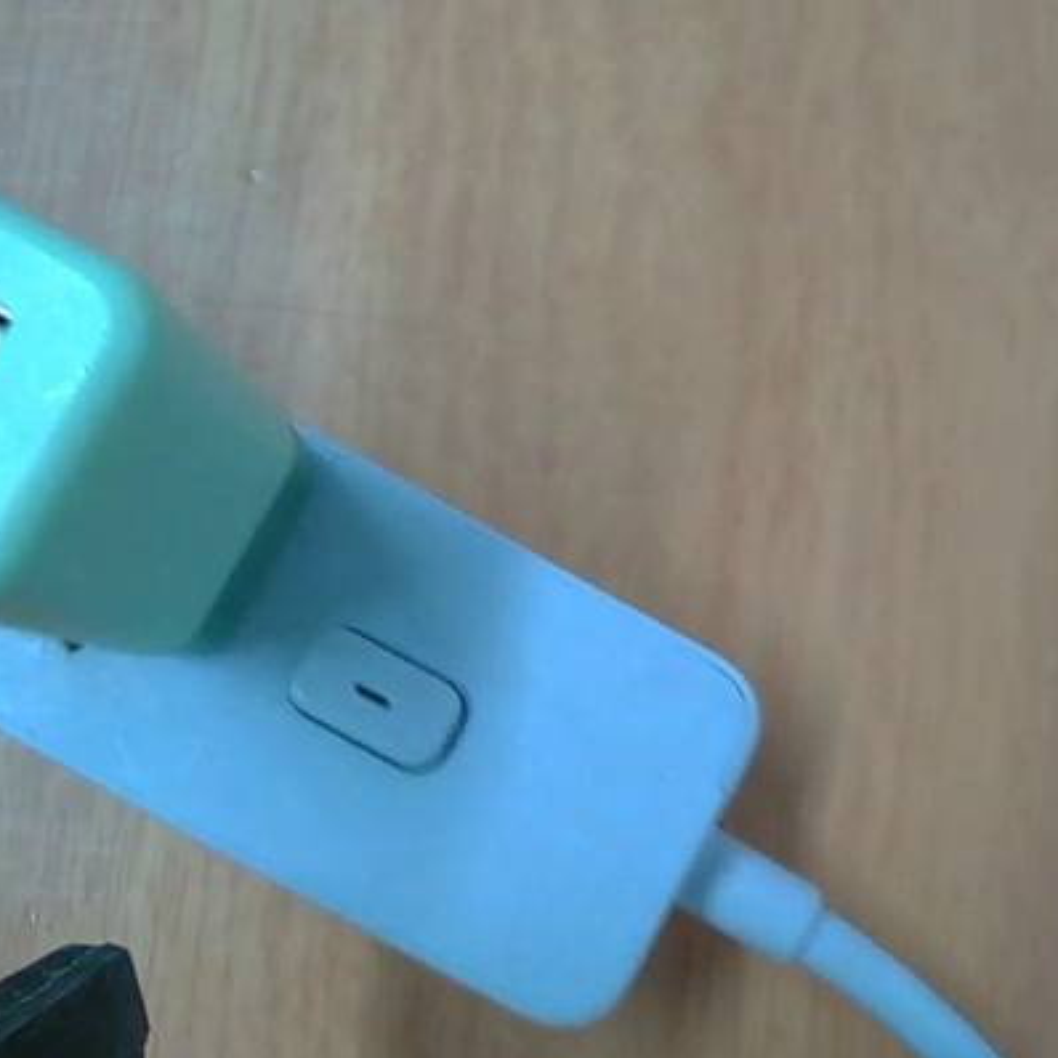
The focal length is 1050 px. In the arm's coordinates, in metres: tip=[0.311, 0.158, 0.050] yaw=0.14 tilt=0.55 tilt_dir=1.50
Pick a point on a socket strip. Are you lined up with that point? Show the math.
Socket strip: at (461, 801)
Going straight down, the gripper lands at: (598, 964)
Error right in the picture ≈ -0.015 m
Error up in the picture ≈ 0.017 m
Picture right, in the arm's axes = (cos(yaw), sin(yaw)) = (cos(0.14), sin(0.14)) = (0.990, 0.140)
Picture up, in the arm's axes = (-sin(yaw), cos(yaw)) = (-0.140, 0.990)
Move = error right * picture right + error up * picture up = -0.015 * (0.990, 0.140) + 0.017 * (-0.140, 0.990) = (-0.017, 0.015) m
Target = tip + move = (0.311, 0.158) + (-0.017, 0.015) = (0.294, 0.173) m
Distance to move = sqrt((-0.017)^2 + 0.015^2) = 0.023 m
Lined up (within 0.02 m)? 0.023 >= 0.02, so no
